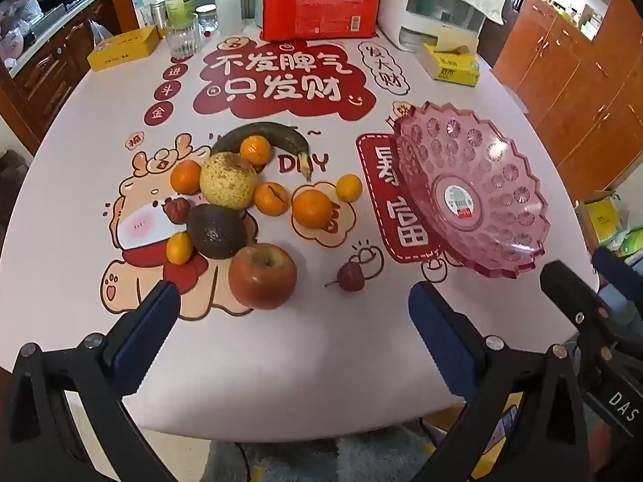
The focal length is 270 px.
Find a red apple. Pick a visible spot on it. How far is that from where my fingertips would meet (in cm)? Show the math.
Where the fingertips would meet: at (290, 277), depth ~ 13.1 cm
Red apple: at (262, 270), depth ~ 24.4 cm
Forward = object depth - fingertip depth = 24.4 - 13.1 = 11.3 cm
Right of the fingertips ~ -2.7 cm
Down from the fingertips ~ 2.4 cm
Straight-line distance = sqrt(forward**2 + right**2 + down**2) = sqrt(11.3**2 + (-2.7)**2 + 2.4**2) = 11.9 cm
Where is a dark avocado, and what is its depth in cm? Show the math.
Position in the image: (215, 228)
Opposite edges: (191, 238), (242, 221)
Apparent span = sqrt((242 - 191)**2 + (238 - 221)**2) = 54 px
True span ~ 5.8 cm
Depth = focal length * true span / apparent span = 270 * 5.8 / 54 = 29.0 cm
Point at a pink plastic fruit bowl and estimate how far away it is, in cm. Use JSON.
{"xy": [469, 186], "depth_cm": 36.3}
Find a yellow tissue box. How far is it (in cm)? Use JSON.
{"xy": [131, 46], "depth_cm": 49.2}
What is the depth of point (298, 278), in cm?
29.5
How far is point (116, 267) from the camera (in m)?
0.287
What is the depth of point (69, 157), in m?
0.372
